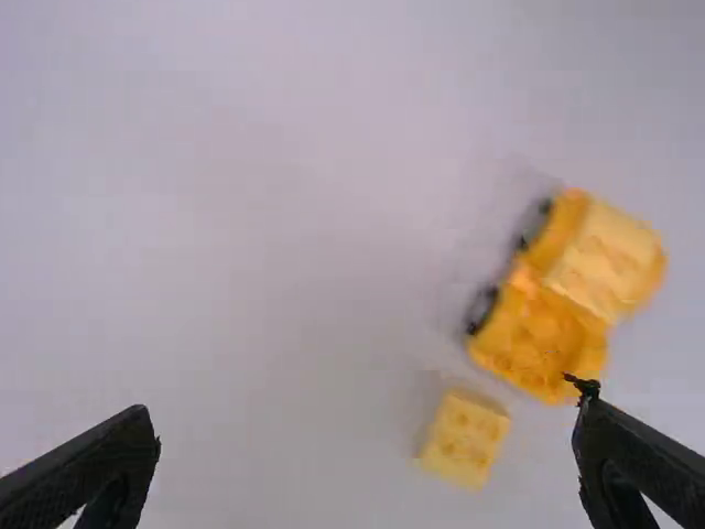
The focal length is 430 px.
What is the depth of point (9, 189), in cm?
24.5
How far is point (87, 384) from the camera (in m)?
0.25
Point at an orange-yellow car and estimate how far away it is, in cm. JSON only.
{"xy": [540, 335], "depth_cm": 19.8}
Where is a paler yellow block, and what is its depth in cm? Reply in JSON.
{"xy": [606, 261], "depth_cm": 17.7}
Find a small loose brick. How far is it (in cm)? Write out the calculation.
Pixel: (466, 440)
Endpoints: (445, 478), (483, 398)
Apparent size = √((483 - 445)² + (478 - 398)²) = 89 px
Physical size ≈ 4.3 cm
Depth = focal length · physical size / apparent size = 430 · 4.3 / 89 = 20.8 cm
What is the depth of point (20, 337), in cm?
24.9
